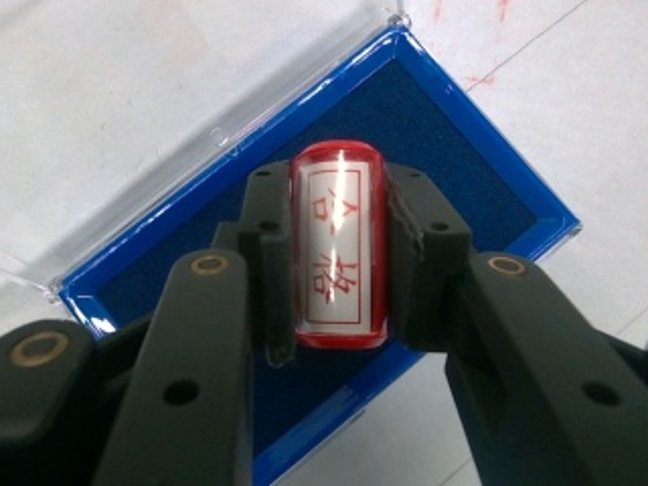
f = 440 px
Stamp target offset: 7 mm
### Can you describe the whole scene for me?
A dark gripper holds a red, rounded object with a white label bearing red characters. Below it is an open blue case with a dark blue pad and a clear lid, resting on a pale surface with thin lines and a few red marks.

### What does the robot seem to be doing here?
The gripper seems to be holding a stamp over an ink pad.

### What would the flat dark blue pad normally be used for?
Inking stamps

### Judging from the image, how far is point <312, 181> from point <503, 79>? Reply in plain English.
The estimated distance from point <503, 79> to point <312, 181> is 9.2 centimeters.

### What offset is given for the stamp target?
7 mm

